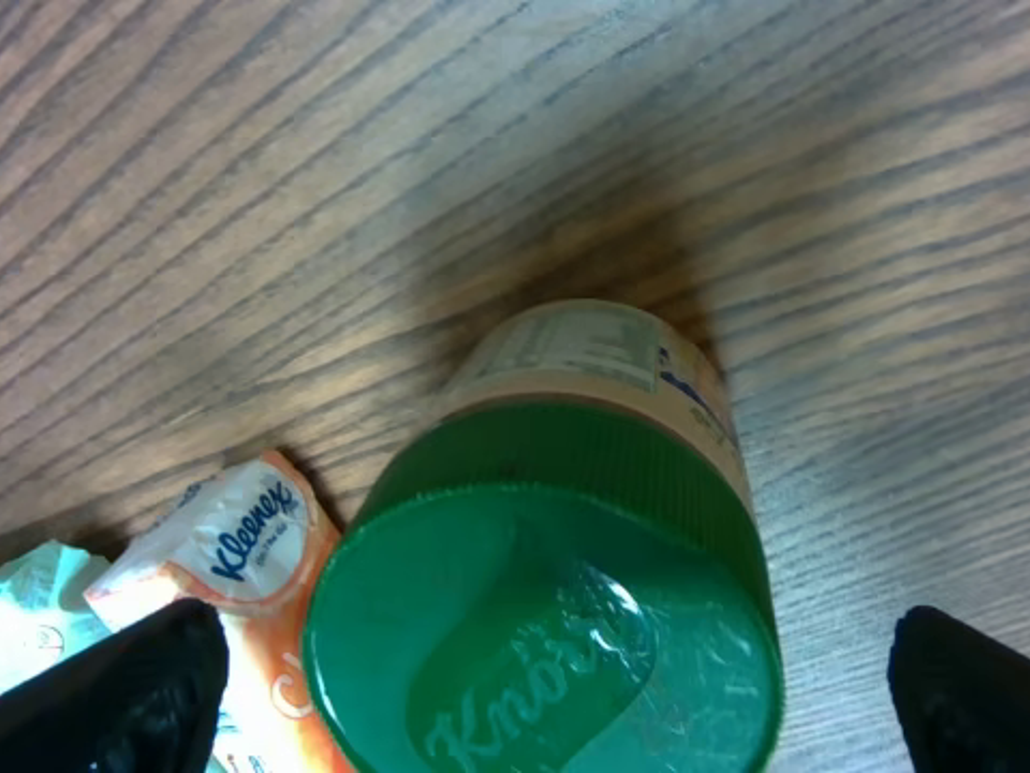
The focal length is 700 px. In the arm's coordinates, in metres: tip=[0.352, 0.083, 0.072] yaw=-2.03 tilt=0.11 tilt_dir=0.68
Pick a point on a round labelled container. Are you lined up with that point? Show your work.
Round labelled container: at (541, 636)
Going straight down, the gripper lands at: (561, 639)
Gap right in the picture ~ -0.001 m
Gap up in the picture ~ 0.005 m
Picture right, in the arm's axes = (cos(yaw), sin(yaw)) = (cos(-2.03), sin(-2.03)) = (-0.443, -0.896)
Picture up, in the arm's axes = (-sin(yaw), cos(yaw)) = (0.896, -0.443)
Move = gap right * picture right + gap up * picture up = -0.001 * (-0.443, -0.896) + 0.005 * (0.896, -0.443) = (0.005, -0.001) m
Target = tip + move = (0.352, 0.083) + (0.005, -0.001) = (0.357, 0.082) m
Distance to move = sqrt(0.005**2 + (-0.001)**2) = 0.005 m
Lined up (within 0.02 m)? 0.005 < 0.02, so yes
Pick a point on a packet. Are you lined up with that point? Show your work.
Packet: at (237, 548)
Going straight down, the gripper lands at: (561, 639)
Gap right in the picture ~ -0.077 m
Gap up in the picture ~ -0.024 m (as if seen from straight overhead; perspective puts the point's pixel above the landing spot)
Picture right, in the arm's axes = (cos(yaw), sin(yaw)) = (cos(-2.03), sin(-2.03)) = (-0.443, -0.896)
Picture up, in the arm's axes = (-sin(yaw), cos(yaw)) = (0.896, -0.443)
Move = gap right * picture right + gap up * picture up = -0.077 * (-0.443, -0.896) + (-0.024) * (0.896, -0.443) = (0.013, 0.080) m
Target = tip + move = (0.352, 0.083) + (0.013, 0.080) = (0.365, 0.163) m
Distance to move = sqrt(0.013**2 + 0.080**2) = 0.081 m
Lined up (within 0.02 m)? 0.081 >= 0.02, so no
